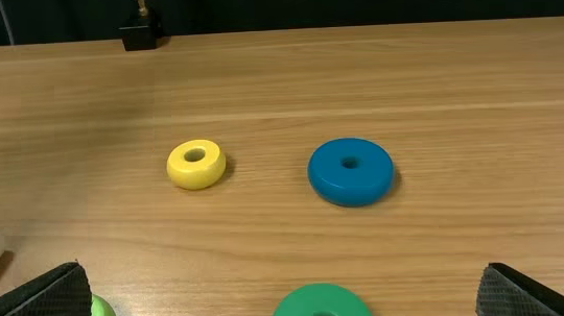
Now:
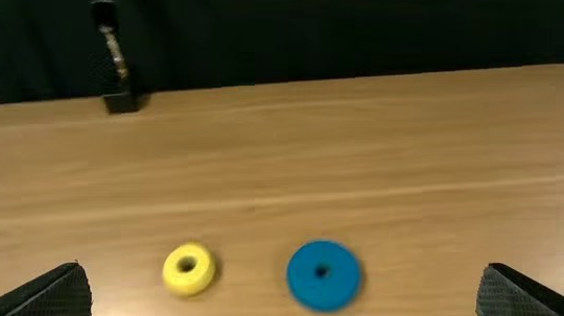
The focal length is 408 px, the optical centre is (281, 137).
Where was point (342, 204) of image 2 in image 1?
[371, 118]
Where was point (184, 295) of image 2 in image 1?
[189, 188]
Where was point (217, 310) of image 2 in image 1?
[227, 203]
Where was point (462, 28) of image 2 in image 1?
out of view
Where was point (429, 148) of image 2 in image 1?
[467, 75]
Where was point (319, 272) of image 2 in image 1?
[346, 164]
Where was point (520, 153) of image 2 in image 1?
out of view
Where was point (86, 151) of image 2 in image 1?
[98, 77]
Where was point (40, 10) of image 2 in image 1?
out of view
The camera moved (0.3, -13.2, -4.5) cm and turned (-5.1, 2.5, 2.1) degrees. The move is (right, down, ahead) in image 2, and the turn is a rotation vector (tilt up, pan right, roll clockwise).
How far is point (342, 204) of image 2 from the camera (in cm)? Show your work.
Match in image 1: (371, 118)
Lens distortion: small
Without the rotation = (371, 118) rotated by (5.1, -2.5, -2.1) degrees = (352, 79)
Shift in y = 79 - 204 = -125 px
Pixels from centre = 79 - 137 = -58 px
Depth = (focal length * move down - pixels from centre * move ahead) / shift = (408 * (-13.2) - (-58) * (-4.5)) / (-125) = (-5385.6 - 261) / (-125) = -5646.6 / (-125) = 45.2 cm
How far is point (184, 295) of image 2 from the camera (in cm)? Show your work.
Match in image 1: (189, 188)
Lens distortion: small
Without the rotation = (189, 188) rotated by (5.1, -2.5, -2.1) degrees = (172, 155)
Shift in y = 155 - 295 = -140 px
Pixels from centre = 155 - 137 = 18 px
Depth = (focal length * move down - pixels from centre * move ahead) / shift = (408 * (-13.2) - 18 * (-4.5)) / (-140) = (-5385.6 - (-81)) / (-140) = -5304.6 / (-140) = 37.9 cm
